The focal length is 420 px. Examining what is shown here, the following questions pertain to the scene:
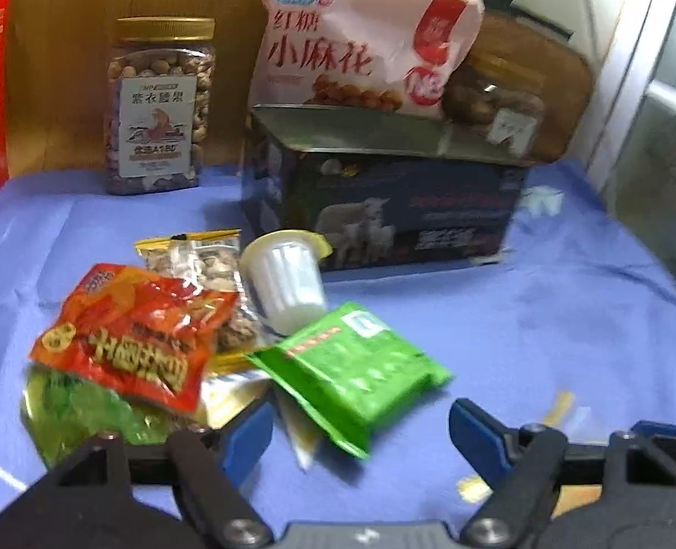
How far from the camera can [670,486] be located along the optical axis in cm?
5.5

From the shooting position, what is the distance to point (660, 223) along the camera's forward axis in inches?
19.26

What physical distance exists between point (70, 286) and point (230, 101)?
26.9cm

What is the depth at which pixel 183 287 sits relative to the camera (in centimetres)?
19.3

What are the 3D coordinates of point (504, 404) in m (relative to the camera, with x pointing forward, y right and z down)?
(0.202, 0.089, 0.069)

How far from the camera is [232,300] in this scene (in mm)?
195

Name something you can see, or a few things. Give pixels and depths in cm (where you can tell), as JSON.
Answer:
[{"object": "pink bag", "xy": [357, 50], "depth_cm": 34.4}, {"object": "dark open box", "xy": [390, 195], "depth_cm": 25.9}, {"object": "white jelly cup", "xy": [287, 276], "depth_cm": 20.9}, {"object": "clear nut packet", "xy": [201, 257]}, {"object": "nut jar", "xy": [159, 106], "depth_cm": 29.6}, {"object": "orange-red packet", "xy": [133, 335], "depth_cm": 16.2}]

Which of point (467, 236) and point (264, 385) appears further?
point (467, 236)

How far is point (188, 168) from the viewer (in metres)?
0.343

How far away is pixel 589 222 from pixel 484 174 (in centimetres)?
28.9

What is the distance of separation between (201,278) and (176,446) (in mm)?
129

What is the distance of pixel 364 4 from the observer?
0.332 metres

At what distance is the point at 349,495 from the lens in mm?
147

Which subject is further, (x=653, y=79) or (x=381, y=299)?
(x=653, y=79)

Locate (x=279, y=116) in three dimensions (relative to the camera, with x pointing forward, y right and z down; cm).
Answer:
(28.6, -4.3, -11.6)

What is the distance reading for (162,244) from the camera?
0.220 m

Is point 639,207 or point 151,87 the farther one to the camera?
point 639,207

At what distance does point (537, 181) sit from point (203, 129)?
0.445 metres
